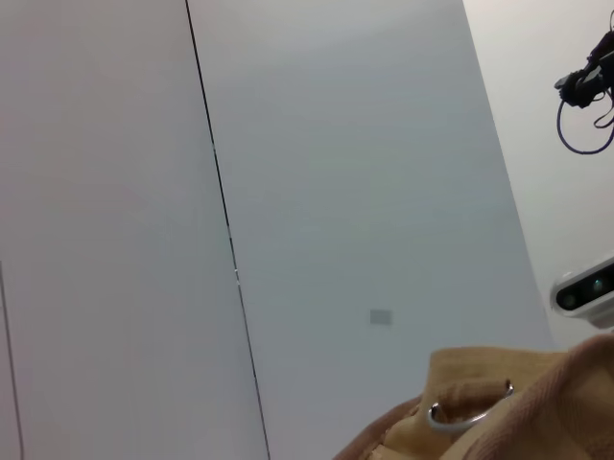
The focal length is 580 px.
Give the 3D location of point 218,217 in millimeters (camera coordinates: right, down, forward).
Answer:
(-117, -22, 831)

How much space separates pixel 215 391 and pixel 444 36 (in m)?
0.547

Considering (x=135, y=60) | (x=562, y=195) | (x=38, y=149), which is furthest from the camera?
(x=562, y=195)

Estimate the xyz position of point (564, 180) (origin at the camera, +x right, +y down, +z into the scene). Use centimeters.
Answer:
(59.5, -11.7, 133.0)

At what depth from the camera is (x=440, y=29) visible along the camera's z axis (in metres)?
0.781

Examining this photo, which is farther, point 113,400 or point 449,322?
point 449,322

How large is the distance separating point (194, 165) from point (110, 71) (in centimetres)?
16.9

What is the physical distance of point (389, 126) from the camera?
31.27 inches

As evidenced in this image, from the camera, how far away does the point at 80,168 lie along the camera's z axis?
0.601m

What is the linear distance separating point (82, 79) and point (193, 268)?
257 mm

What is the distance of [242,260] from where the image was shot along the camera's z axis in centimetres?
84.1

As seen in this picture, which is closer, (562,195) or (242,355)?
(242,355)

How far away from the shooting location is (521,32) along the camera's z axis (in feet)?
4.492

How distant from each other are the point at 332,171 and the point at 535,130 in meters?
0.748

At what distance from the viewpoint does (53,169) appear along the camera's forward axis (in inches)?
22.37

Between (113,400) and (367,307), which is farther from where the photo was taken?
(367,307)

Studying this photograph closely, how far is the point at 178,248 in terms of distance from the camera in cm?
72.5

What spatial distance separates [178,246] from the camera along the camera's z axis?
72.6 centimetres

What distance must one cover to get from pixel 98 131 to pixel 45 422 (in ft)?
1.004

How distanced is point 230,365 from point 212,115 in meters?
0.362

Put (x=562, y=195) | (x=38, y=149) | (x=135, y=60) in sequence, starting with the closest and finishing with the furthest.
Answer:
(x=38, y=149), (x=135, y=60), (x=562, y=195)

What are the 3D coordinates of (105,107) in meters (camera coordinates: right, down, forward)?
(-0.219, -0.140, 0.659)

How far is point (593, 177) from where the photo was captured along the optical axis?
131.4cm
